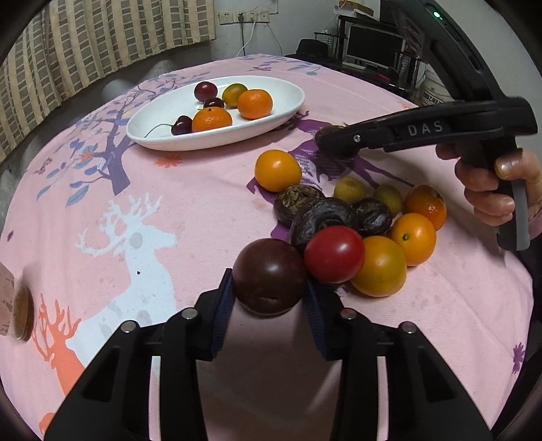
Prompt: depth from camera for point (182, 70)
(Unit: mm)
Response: The depth is 488 millimetres.

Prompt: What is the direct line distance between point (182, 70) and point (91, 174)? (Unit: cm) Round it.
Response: Just about 51 centimetres.

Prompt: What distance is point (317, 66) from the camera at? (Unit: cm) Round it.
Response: Maybe 44 centimetres.

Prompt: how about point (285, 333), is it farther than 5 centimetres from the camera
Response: Yes

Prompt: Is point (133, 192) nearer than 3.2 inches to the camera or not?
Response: No

